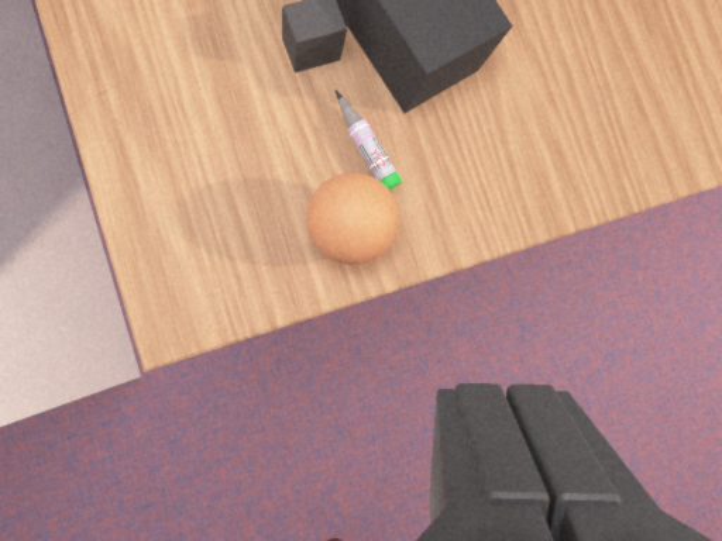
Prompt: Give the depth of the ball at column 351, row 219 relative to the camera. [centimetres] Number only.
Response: 32.5

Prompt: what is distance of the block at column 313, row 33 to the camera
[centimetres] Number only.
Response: 35.7

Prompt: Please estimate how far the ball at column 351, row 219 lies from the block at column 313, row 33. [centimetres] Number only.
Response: 14.4

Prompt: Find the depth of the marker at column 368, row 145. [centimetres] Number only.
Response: 38.4

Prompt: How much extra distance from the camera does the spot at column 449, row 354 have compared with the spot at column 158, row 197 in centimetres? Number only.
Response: 93.5

